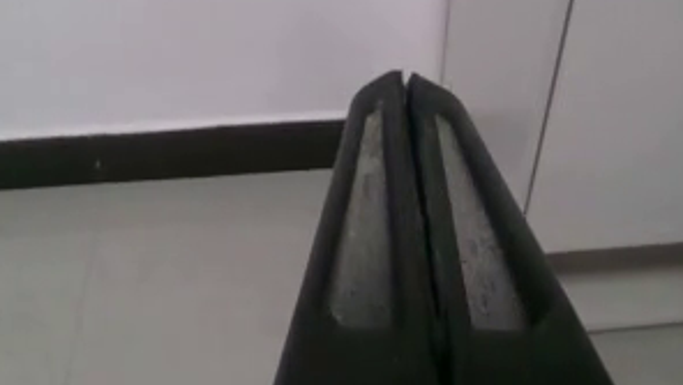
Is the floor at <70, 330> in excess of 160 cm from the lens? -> No.
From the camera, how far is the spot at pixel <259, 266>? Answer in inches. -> Depth: 34.1 in.
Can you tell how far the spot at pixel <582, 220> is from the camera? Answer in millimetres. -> 676 mm or so.
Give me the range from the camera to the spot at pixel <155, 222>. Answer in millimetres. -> Close to 898 mm.
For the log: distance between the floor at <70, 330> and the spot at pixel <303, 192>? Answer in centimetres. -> ~30.8 cm
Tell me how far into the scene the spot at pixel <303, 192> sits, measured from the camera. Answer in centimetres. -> 93.2 cm or so.
